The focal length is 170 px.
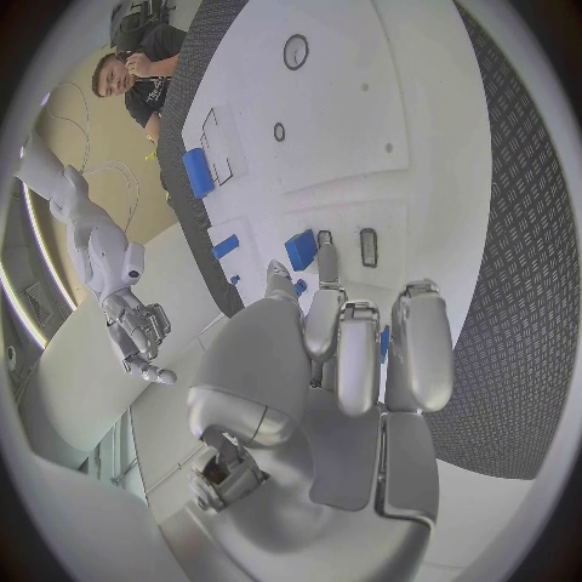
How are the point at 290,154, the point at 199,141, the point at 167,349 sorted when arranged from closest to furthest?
1. the point at 290,154
2. the point at 199,141
3. the point at 167,349

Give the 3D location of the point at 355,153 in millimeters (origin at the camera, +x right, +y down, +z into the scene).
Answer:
(38, -69, 84)

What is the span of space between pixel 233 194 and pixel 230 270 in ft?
0.440

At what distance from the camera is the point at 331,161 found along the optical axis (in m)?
0.097

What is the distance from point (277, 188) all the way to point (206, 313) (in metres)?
1.778

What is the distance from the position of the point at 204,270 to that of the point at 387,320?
581mm

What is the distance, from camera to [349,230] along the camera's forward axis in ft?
0.382

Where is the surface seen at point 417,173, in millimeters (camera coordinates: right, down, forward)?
(71, -55, 71)

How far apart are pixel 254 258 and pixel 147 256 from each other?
1.481 meters

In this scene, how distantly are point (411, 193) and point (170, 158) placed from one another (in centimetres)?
55.0

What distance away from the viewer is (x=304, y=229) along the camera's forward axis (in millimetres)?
146

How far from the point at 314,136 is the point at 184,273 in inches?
64.51

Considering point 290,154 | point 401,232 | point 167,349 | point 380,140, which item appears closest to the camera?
point 380,140

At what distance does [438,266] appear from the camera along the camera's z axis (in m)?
0.086

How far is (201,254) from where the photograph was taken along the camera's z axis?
1.519 feet

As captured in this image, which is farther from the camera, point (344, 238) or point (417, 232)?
point (344, 238)

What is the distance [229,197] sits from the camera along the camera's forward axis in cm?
21.1

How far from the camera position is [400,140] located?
6.4cm

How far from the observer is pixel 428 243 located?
8.4 centimetres

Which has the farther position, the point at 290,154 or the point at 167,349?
the point at 167,349

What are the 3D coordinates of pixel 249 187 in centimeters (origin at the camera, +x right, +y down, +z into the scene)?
(-5.2, -9.7, 17.2)

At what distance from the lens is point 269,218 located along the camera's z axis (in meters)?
0.175

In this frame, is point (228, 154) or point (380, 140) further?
point (228, 154)
